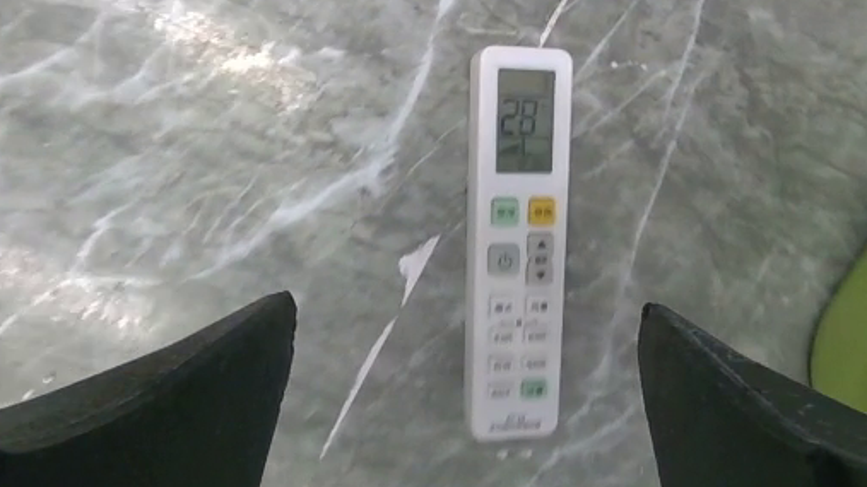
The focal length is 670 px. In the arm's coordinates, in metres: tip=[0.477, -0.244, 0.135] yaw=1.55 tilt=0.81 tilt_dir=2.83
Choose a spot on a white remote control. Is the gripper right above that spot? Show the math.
White remote control: at (519, 154)
Where the gripper would land: (393, 246)
Error right in the image ≈ 0.042 m
Error up in the image ≈ 0.036 m
Image right, in the arm's axes = (cos(yaw), sin(yaw)) = (cos(1.55), sin(1.55)) = (0.021, 1.000)
Image up, in the arm's axes = (-sin(yaw), cos(yaw)) = (-1.000, 0.021)
Move = error right * image right + error up * image up = 0.042 * (0.021, 1.000) + 0.036 * (-1.000, 0.021) = (-0.035, 0.043) m
New position = tip + move = (0.477, -0.244) + (-0.035, 0.043) = (0.442, -0.201) m
Length of the move = sqrt((-0.035)^2 + 0.043^2) = 0.055 m
Lined up (within 0.02 m)? 0.055 >= 0.02, so no
